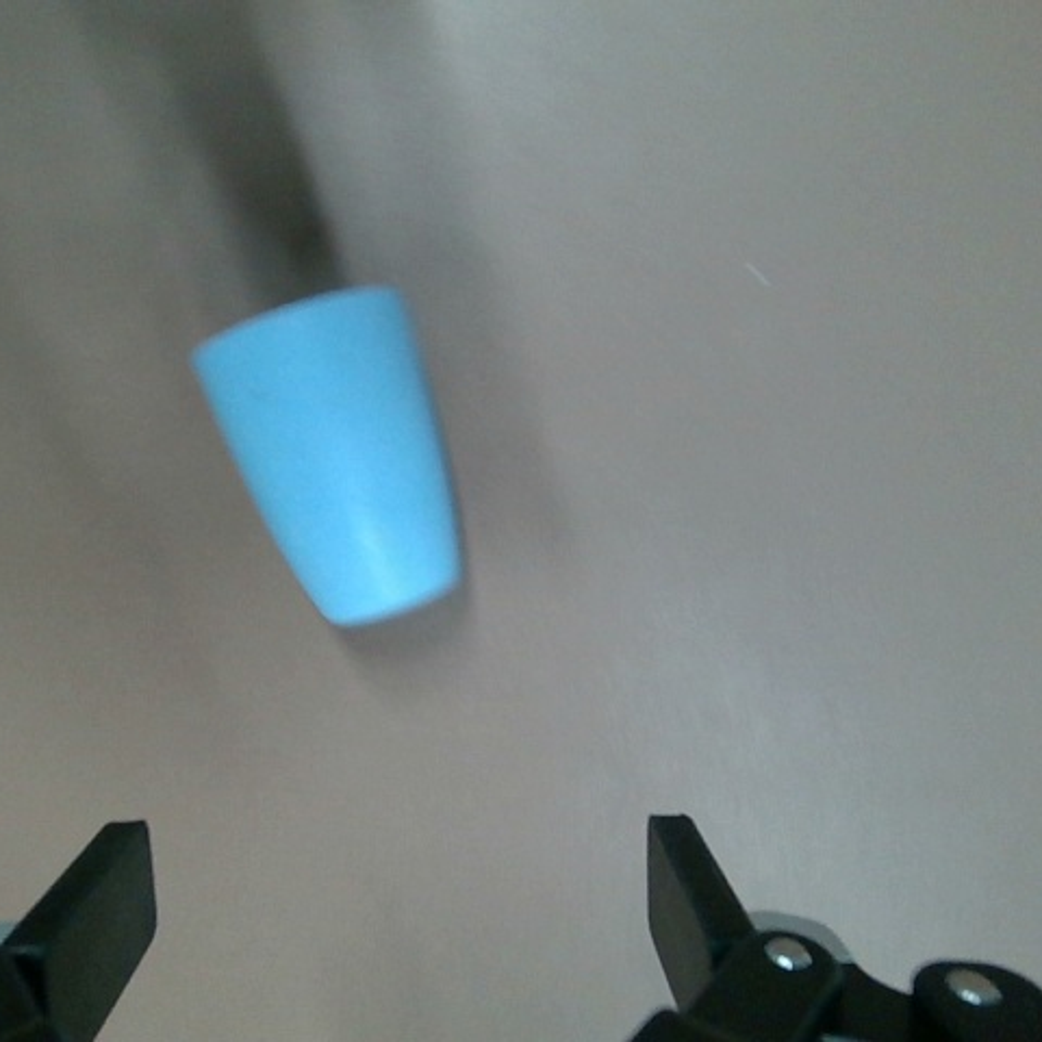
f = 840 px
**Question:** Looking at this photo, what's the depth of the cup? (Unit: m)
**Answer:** 0.280

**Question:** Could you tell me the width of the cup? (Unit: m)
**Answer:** 0.071

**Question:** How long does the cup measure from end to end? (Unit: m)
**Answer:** 0.114

